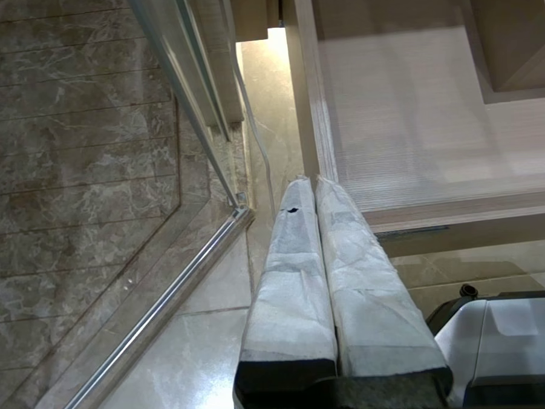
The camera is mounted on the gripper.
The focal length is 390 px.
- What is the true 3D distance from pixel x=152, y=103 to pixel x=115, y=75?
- Pixel x=152, y=103 and pixel x=115, y=75 are 10 centimetres apart.
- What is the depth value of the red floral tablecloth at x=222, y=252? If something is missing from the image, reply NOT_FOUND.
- NOT_FOUND
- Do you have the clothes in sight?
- nope
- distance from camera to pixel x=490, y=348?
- From the lens, pixel x=490, y=348 is about 43 centimetres away.
